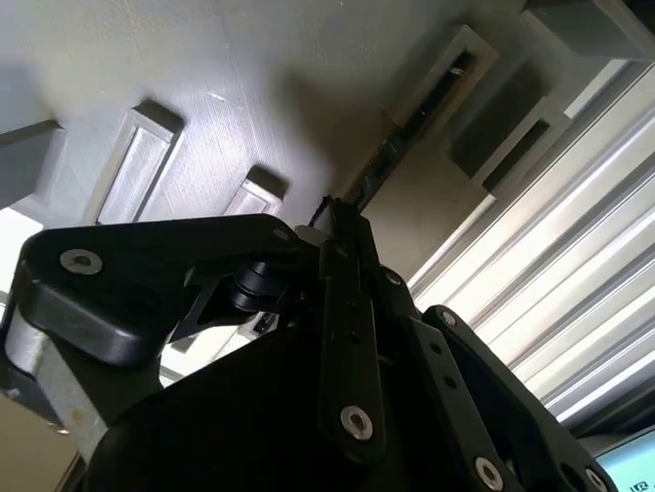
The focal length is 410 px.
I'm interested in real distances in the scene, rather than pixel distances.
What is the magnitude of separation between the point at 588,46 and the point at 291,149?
0.351 feet

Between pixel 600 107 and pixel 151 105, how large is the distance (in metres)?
0.176

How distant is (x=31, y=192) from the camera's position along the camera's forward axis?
6.45 inches

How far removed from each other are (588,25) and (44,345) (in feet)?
0.519

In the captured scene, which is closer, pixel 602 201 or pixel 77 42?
pixel 77 42

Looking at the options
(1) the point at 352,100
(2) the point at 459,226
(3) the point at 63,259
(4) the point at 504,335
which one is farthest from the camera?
(4) the point at 504,335

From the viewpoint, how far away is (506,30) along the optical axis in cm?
14.2

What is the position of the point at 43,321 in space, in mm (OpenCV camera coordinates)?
(-47, 13, 66)

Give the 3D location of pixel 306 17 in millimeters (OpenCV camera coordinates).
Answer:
(-7, -78, 139)

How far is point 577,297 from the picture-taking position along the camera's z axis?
207 millimetres

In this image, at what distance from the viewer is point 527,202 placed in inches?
7.14

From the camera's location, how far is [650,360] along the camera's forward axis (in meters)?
0.228

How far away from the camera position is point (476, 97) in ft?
0.498

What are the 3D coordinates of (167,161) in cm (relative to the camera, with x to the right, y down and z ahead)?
(-6.3, -3.3, 16.0)

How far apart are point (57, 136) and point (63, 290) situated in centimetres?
12.0

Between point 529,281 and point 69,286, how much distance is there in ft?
0.652

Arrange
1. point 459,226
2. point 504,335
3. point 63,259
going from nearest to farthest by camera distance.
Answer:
1. point 63,259
2. point 459,226
3. point 504,335

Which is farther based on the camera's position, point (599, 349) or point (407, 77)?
point (599, 349)

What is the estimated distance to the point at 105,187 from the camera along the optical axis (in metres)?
0.158

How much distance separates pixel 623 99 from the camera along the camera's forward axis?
16.1 cm

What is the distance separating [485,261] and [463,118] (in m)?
0.074

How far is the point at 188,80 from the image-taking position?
147 mm

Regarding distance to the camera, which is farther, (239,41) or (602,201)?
(602,201)
